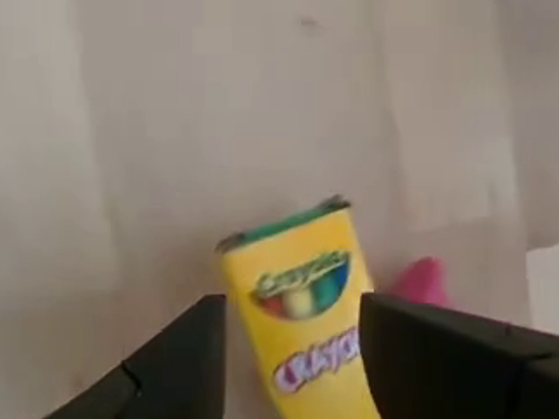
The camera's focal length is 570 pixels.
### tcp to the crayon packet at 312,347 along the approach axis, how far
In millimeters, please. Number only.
26

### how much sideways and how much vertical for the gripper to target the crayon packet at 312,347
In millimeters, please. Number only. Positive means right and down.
+6, +22

